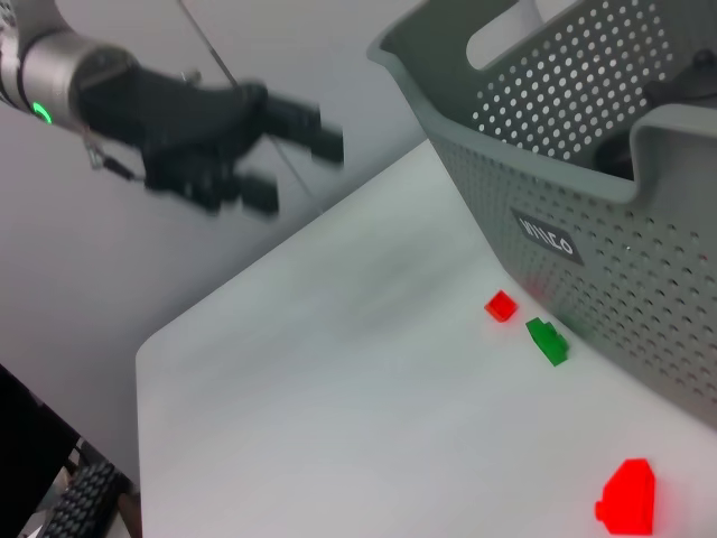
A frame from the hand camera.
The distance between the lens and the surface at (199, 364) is sixty-six centimetres.
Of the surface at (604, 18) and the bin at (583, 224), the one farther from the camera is the surface at (604, 18).
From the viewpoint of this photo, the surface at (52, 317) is seventy-seven centimetres away.
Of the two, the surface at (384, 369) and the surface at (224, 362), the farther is the surface at (224, 362).
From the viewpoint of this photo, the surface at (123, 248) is seventy-six centimetres away.
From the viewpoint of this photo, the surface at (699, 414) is thirty-two centimetres away.
